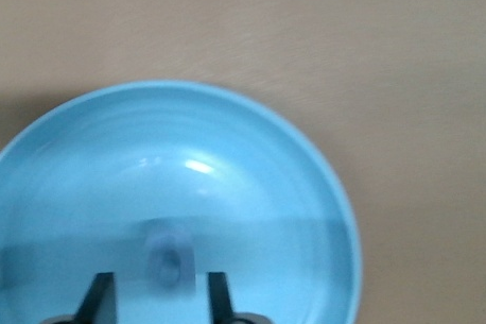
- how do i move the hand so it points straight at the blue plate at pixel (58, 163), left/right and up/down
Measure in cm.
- Left: 5.3cm, up: 4.5cm
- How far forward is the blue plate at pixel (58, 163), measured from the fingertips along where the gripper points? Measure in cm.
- 4.6cm
